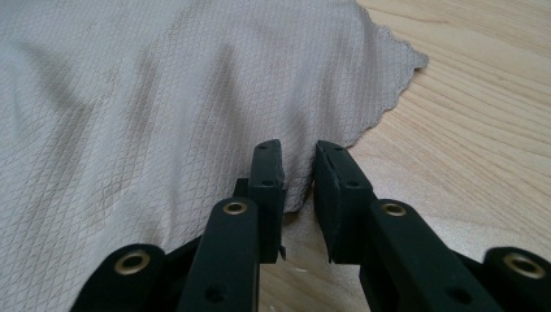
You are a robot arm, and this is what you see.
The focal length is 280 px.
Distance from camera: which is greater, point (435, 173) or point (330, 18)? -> point (330, 18)
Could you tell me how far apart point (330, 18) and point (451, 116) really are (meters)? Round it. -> 0.08 m
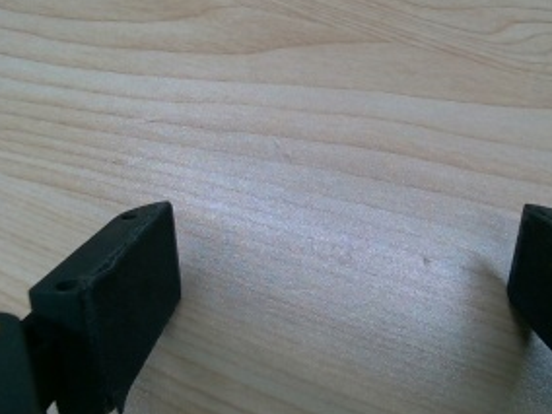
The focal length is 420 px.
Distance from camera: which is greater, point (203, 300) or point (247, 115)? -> point (247, 115)
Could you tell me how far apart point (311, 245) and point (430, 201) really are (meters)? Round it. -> 0.03 m
